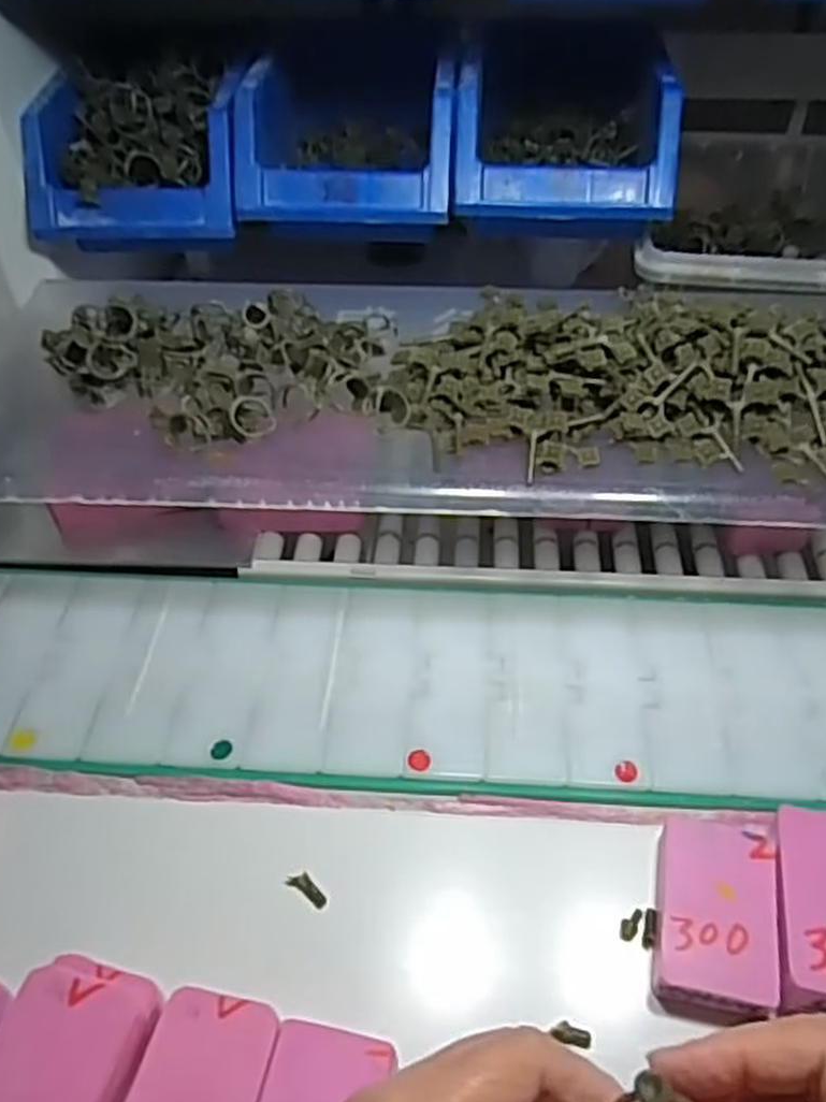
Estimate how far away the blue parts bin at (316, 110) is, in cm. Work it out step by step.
Edges: (232, 133), (453, 133)
Actual span ≈ 13.7 cm
Span in pixels = 453 - 232 = 221 px
Focal length ≈ 850 px
Distance from the camera = focal length · actual span / span in pixels = 850 · 13.7 / 221 = 52.7 cm
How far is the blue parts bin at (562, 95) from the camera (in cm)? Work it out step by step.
Edges: (455, 128), (681, 128)
Actual span ≈ 13.7 cm
Span in pixels = 681 - 455 = 226 px
Distance from the camera = focal length · actual span / span in pixels = 850 · 13.7 / 226 = 51.5 cm
